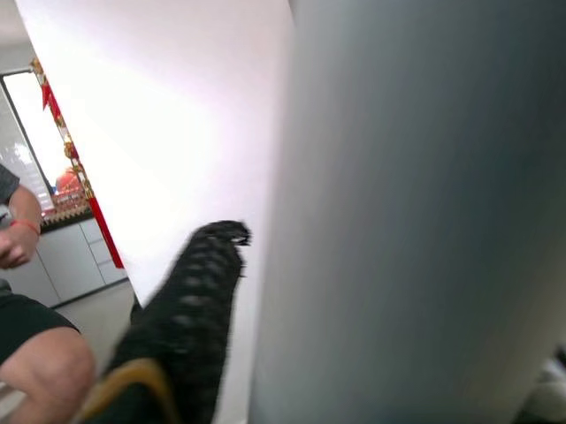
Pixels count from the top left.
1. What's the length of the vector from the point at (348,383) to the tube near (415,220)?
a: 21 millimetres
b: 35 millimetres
b: 35 millimetres
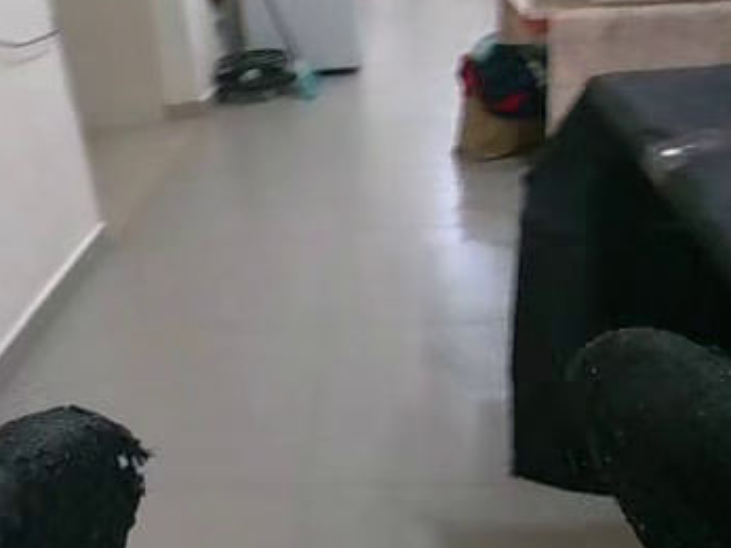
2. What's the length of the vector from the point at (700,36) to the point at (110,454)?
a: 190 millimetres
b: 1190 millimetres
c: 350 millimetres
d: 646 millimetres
b: 1190 millimetres
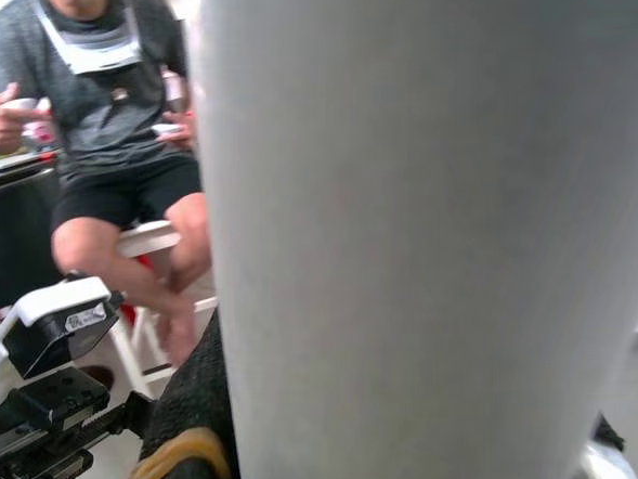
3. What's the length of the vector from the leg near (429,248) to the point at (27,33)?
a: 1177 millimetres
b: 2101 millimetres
a: 1177 millimetres
